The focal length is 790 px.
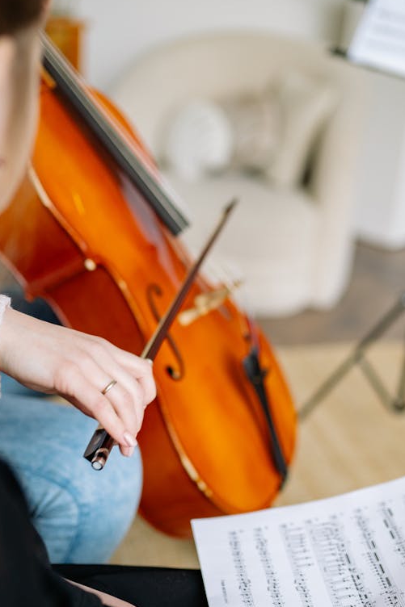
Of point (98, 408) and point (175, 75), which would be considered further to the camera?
point (175, 75)

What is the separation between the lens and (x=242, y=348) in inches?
50.3

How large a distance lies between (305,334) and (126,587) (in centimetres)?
169

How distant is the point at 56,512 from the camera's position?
1.01m

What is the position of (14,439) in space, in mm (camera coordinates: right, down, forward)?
(-252, 182, 1051)

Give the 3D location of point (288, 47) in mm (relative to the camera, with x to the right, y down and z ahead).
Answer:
(307, -905, 2847)

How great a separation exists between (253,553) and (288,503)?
2.57 feet

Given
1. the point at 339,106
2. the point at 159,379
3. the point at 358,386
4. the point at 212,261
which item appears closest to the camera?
the point at 159,379

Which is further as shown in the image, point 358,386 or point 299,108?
point 299,108

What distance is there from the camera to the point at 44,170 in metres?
1.17

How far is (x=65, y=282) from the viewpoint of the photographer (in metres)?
1.21

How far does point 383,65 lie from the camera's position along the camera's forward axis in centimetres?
154

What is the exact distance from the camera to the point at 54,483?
101cm

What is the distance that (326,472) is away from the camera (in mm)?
1695

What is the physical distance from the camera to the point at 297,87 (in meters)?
2.68

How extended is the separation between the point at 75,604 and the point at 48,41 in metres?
0.89

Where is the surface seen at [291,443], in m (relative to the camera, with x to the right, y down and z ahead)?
(0.15, 0.23, 1.29)

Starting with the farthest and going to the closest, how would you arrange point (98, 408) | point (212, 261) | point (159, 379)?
point (212, 261) > point (159, 379) > point (98, 408)

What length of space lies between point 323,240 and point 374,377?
0.61 meters

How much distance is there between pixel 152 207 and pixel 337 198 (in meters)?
1.36

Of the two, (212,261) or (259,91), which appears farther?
(259,91)

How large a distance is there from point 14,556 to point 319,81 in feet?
8.04

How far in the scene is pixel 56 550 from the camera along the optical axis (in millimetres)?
1030
